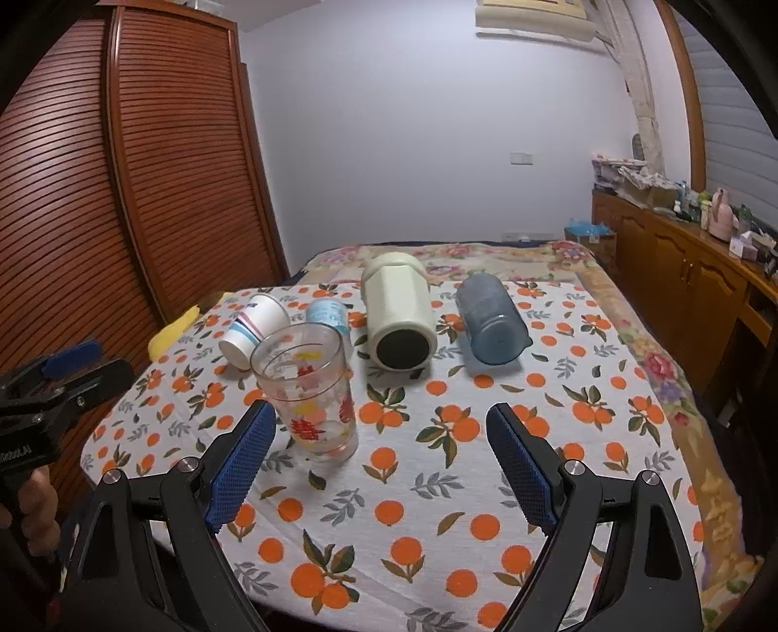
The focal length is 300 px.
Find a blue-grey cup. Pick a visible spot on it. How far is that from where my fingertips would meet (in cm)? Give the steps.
Where the fingertips would meet: pixel (383, 404), depth ≈ 12.9 cm
Blue-grey cup: pixel (491, 318), depth ≈ 28.1 cm
Ahead = object depth - fingertip depth = 28.1 - 12.9 = 15.2 cm
Right of the fingertips ≈ 10.8 cm
Down from the fingertips ≈ -4.0 cm
Total distance = sqrt(ahead^2 + right^2 + down^2) = sqrt(15.2^2 + 10.8^2 + (-4.0)^2) = 19.1 cm
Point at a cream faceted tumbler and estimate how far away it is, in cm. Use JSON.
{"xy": [398, 311], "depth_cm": 28.7}
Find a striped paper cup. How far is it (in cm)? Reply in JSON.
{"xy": [253, 327], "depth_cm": 33.9}
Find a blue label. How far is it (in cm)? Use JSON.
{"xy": [330, 313], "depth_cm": 33.2}
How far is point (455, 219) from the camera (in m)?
2.09
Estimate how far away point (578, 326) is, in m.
0.33
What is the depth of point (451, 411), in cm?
25.9
